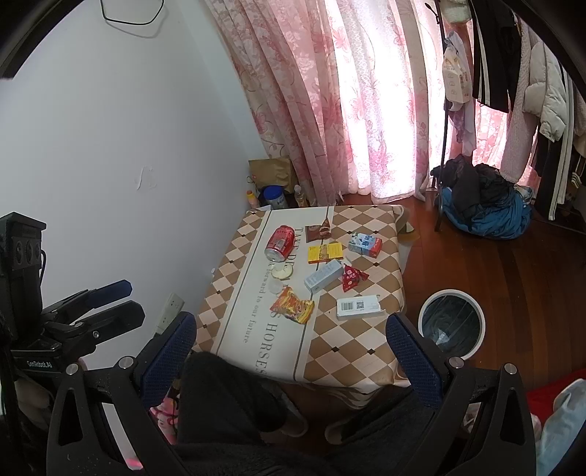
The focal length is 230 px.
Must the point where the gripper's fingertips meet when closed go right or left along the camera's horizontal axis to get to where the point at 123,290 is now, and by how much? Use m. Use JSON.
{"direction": "left", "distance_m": 0.182}

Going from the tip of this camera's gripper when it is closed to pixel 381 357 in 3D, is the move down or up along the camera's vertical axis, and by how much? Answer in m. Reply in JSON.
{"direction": "down", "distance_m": 0.200}

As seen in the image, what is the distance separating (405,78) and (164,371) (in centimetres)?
121.6

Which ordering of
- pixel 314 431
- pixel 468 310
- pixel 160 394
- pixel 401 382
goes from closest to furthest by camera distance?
pixel 160 394 < pixel 401 382 < pixel 468 310 < pixel 314 431

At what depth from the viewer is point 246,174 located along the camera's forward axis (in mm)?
1420

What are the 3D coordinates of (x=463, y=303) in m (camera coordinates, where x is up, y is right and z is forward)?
(-0.187, 0.584, 0.580)

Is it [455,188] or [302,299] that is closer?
[302,299]

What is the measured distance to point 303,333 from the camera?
51.2 cm

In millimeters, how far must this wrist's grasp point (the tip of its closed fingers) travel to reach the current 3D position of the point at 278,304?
455

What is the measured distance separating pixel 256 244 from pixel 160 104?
79.7cm

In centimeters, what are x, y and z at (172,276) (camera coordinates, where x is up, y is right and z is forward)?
(-12.9, -53.4, 92.1)

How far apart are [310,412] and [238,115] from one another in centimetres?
158.3

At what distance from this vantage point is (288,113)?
972 millimetres

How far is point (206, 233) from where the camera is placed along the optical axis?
112.5 cm

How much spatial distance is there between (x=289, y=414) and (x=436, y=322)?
0.642m

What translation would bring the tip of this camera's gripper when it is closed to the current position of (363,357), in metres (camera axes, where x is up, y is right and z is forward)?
(-0.200, 0.158, 0.302)

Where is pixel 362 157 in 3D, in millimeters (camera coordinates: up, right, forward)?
(517, 406, 1168)

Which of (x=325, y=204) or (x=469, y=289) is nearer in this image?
(x=469, y=289)

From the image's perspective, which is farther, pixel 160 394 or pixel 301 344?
pixel 301 344

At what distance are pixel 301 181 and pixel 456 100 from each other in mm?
970

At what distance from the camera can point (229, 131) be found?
122.6 centimetres

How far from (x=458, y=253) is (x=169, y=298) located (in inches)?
56.32

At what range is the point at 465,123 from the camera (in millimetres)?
709

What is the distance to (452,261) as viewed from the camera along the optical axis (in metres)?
0.920

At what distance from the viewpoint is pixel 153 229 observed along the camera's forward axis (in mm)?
820

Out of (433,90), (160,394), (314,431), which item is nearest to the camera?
(160,394)

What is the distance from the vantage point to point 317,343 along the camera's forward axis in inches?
19.11
